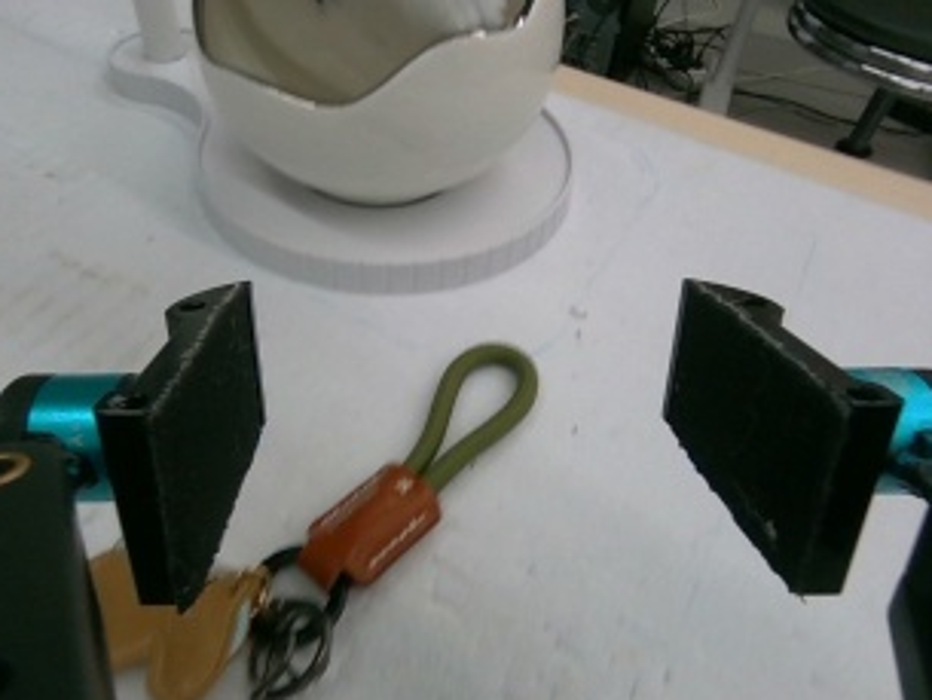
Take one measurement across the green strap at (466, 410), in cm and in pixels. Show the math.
Physical size ~ 2.6 cm
Opposite edges: (440, 384), (496, 440)
Apparent size = sqrt((496 - 440)**2 + (440 - 384)**2) = 79 px
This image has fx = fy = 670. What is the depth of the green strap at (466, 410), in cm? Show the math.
Distance from the camera = focal length * physical size / apparent size = 670 * 2.6 / 79 = 22.1 cm
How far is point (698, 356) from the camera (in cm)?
10.7
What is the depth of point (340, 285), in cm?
25.0
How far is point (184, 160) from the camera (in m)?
0.305
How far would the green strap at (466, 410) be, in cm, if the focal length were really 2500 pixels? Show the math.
Distance from the camera = focal length * physical size / apparent size = 2500 * 2.6 / 79 = 82.3 cm
